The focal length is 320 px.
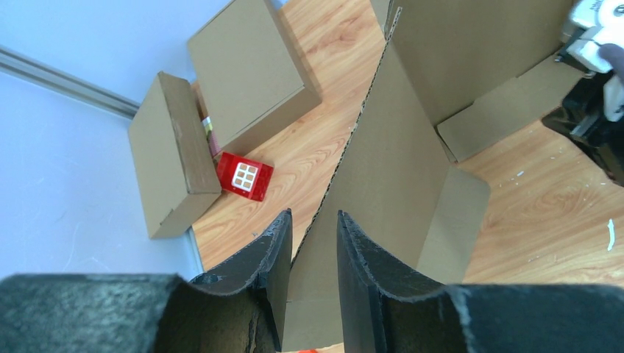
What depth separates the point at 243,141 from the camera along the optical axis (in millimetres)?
545

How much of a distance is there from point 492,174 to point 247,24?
0.465 m

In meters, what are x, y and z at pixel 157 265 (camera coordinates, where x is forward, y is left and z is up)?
(0.587, 0.298, -0.159)

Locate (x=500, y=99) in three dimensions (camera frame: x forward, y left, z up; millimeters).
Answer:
(415, -240, 105)

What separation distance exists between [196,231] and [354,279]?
58.6 centimetres

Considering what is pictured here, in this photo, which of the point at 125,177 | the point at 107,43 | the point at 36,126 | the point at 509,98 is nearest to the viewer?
the point at 509,98

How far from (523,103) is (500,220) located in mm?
153

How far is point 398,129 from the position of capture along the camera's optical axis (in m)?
0.288

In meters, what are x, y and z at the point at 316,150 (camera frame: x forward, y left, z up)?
(0.524, 0.001, 0.048)

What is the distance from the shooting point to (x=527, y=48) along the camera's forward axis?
0.370 m

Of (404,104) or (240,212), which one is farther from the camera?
(240,212)

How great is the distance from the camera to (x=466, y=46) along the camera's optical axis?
33.8 cm

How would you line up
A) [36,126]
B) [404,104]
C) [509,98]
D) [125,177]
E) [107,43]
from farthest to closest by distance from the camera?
[125,177], [107,43], [36,126], [509,98], [404,104]

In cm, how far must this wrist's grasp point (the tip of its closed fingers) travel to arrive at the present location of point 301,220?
36.8

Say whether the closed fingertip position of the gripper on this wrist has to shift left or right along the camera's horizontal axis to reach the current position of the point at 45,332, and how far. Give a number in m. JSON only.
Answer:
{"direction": "left", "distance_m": 0.024}

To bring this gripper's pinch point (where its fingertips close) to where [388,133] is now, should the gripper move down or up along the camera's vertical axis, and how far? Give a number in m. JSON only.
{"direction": "up", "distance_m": 0.057}

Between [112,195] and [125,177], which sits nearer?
[112,195]

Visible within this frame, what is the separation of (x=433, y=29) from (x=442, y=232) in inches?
9.77

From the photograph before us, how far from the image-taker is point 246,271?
7.8cm

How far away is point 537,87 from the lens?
0.397m

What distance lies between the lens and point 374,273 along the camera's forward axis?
0.258ft

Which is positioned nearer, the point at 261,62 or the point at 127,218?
the point at 261,62

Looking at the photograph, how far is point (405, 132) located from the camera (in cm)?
30.4

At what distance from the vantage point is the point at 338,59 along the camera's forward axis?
53.9cm

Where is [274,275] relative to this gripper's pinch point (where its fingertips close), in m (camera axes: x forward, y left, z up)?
(-0.073, 0.009, -0.006)

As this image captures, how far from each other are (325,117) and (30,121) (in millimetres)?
489
